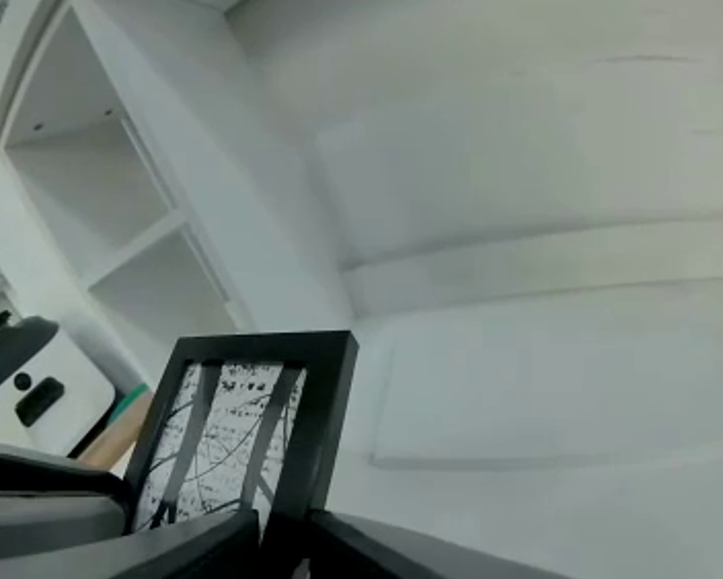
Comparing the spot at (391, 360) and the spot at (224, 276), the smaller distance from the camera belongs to the spot at (224, 276).
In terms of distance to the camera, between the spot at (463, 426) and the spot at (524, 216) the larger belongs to the spot at (524, 216).
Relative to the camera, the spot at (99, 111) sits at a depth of 37cm.
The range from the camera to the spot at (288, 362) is 13cm.
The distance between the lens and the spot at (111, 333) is 38cm.
